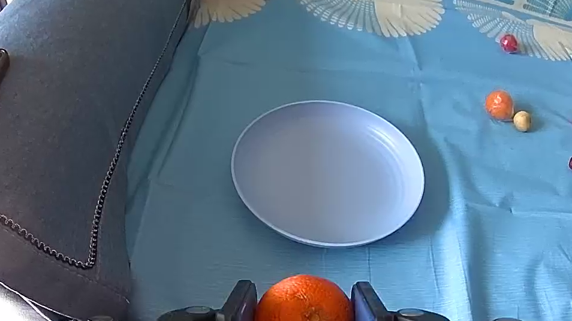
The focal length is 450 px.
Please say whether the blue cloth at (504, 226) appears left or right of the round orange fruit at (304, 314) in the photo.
right
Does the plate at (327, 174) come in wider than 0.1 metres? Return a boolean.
true
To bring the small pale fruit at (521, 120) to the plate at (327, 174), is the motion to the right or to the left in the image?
left
